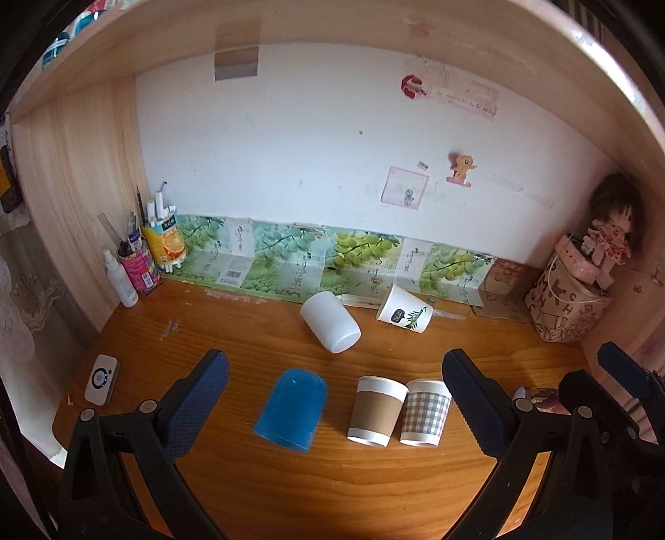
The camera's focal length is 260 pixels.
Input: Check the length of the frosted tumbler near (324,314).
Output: Roughly 10.0 cm.
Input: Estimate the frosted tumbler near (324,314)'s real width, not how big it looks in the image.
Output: Around 6.2 cm across.
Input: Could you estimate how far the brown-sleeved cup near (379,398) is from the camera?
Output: Close to 28.5 cm.
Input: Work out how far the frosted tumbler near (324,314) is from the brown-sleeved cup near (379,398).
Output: Straight line: 15.8 cm.
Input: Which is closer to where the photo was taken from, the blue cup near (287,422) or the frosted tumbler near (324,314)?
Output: Should be the blue cup.
